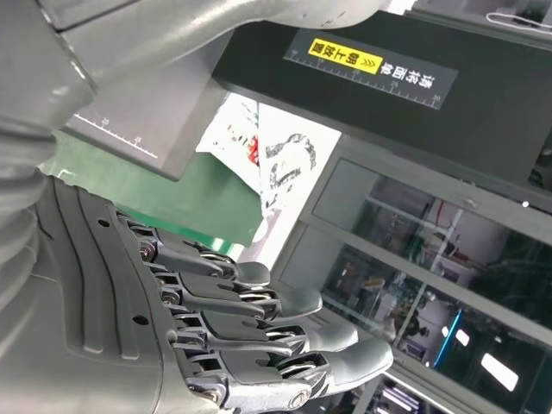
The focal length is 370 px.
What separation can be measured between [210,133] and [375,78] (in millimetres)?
265

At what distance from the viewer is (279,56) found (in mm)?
502

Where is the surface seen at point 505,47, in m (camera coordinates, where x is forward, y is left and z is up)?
(0.388, -0.252, 0.175)

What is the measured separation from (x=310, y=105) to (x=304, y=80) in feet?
0.121

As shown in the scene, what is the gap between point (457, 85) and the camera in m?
0.401

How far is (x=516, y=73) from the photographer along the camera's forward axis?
0.379 m

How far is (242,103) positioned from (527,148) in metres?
0.412

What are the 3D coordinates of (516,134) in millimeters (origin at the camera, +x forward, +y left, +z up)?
(368, -250, 75)

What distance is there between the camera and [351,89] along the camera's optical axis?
1.486 feet

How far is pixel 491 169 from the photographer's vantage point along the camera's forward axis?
37.1 centimetres

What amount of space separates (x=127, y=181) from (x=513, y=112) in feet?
1.619

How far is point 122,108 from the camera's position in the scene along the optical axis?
0.445 metres

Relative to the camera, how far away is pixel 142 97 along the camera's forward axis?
46.1 centimetres

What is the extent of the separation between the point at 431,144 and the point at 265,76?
23.9cm

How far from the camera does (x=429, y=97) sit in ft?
1.352

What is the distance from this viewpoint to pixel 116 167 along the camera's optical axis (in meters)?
0.515

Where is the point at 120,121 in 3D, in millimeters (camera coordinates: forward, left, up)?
(449, 182, 101)

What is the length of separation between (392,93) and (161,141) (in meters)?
0.306
